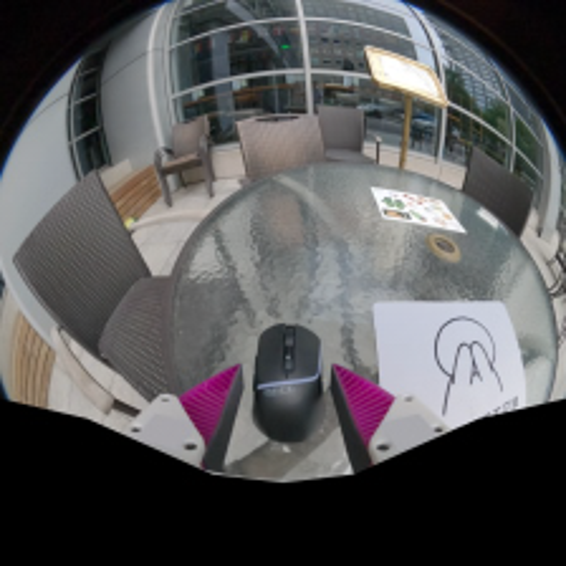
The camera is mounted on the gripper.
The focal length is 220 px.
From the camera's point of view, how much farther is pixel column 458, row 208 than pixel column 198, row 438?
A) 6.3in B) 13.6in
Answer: B
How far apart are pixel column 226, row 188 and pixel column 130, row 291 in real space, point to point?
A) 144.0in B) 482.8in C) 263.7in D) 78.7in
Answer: D
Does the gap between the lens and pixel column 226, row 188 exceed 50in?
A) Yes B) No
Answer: A
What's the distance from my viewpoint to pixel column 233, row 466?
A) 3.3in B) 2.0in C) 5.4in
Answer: C
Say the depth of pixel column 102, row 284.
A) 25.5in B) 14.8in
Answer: A
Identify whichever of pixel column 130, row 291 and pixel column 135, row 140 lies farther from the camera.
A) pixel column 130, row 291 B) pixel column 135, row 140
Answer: B
